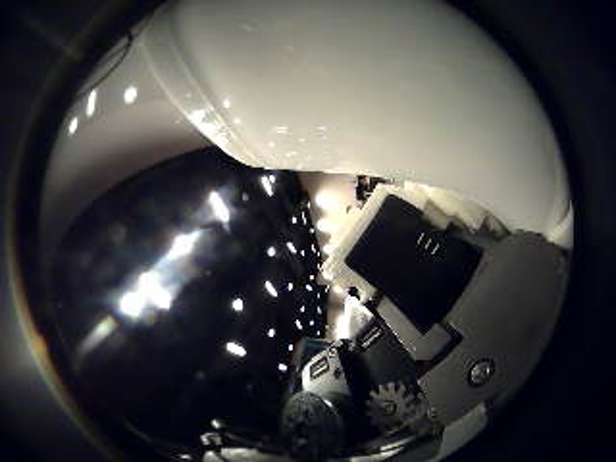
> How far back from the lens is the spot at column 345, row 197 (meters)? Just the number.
5.93
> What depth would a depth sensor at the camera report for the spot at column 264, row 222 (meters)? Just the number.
4.31
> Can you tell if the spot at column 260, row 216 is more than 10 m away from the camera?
no
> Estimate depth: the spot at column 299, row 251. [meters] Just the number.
5.99
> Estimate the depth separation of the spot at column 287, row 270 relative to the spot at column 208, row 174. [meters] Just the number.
2.35
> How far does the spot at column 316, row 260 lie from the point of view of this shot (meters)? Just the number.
7.40
